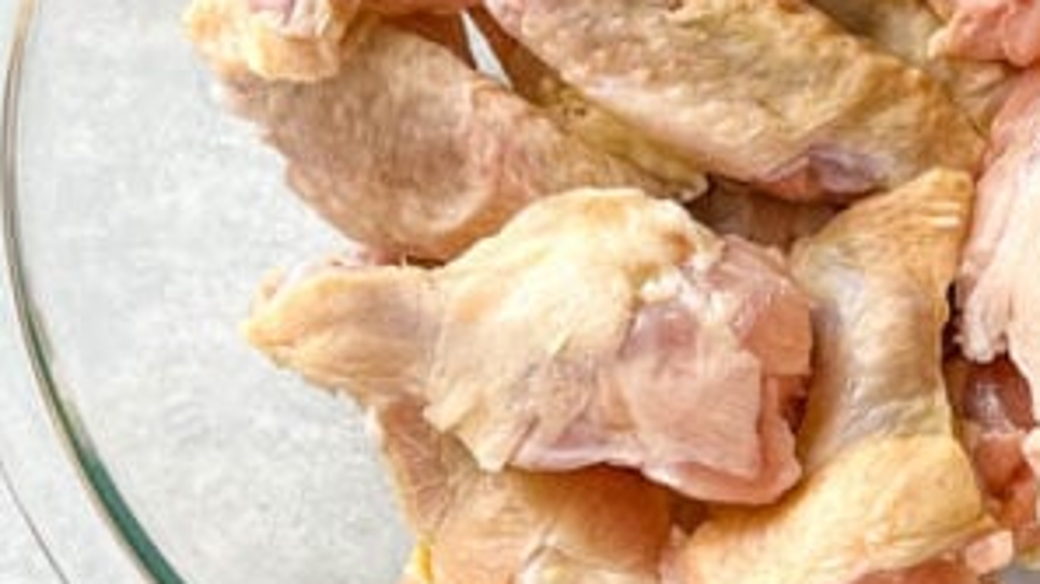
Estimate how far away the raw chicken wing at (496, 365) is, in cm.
39.9
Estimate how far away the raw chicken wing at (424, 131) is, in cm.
41.9
